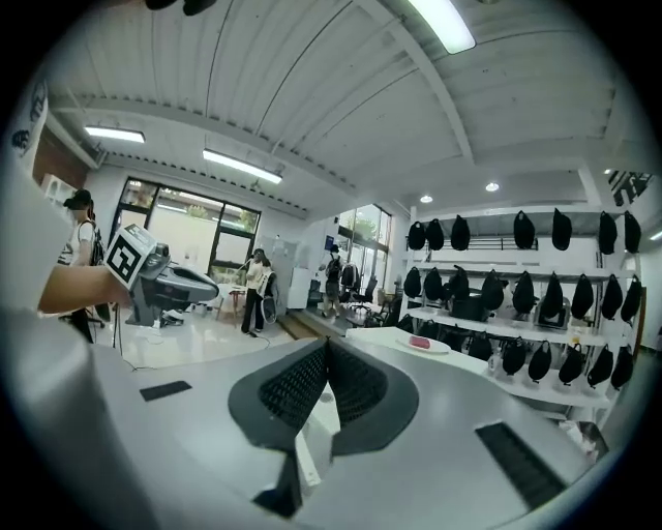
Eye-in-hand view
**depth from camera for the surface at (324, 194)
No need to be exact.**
3.1 m

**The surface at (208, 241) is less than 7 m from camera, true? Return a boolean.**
true

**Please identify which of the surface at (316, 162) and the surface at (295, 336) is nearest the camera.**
the surface at (316, 162)

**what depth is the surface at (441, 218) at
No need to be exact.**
1.2 m

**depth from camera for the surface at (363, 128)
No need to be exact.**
1.5 m

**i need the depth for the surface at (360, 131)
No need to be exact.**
1.5 m

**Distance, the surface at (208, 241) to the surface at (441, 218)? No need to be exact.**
4.2 m

